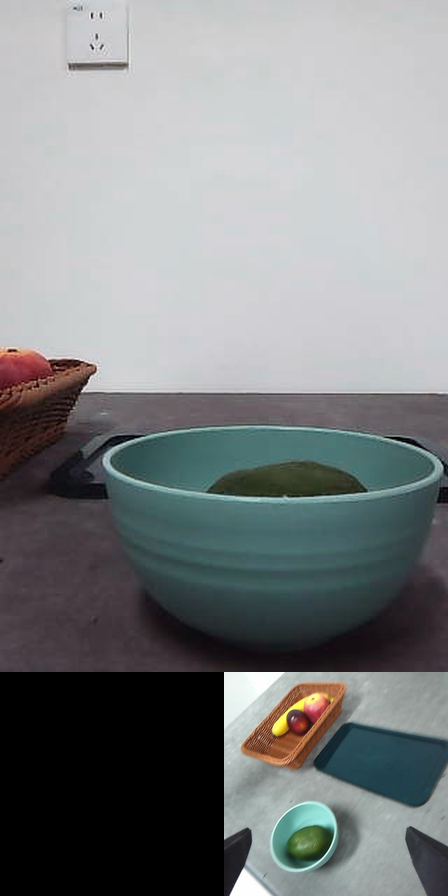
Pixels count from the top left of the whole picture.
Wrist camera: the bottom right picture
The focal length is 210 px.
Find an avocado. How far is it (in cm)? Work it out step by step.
Position in the image: (309, 842)
Edge pixels: (300, 859), (317, 826)
Apparent size = sqrt((317 - 300)**2 + (859 - 826)**2) = 37 px
Real size ~ 6.1 cm
Depth = focal length * real size / apparent size = 210 * 6.1 / 37 = 34.6 cm
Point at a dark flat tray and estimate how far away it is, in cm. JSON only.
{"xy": [385, 761], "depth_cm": 44.3}
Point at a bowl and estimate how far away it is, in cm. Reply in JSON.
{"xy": [297, 817], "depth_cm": 40.1}
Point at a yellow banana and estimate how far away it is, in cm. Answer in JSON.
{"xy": [281, 726], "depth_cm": 58.4}
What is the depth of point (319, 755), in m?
0.518
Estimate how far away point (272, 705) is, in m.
0.762
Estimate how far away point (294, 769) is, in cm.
52.3
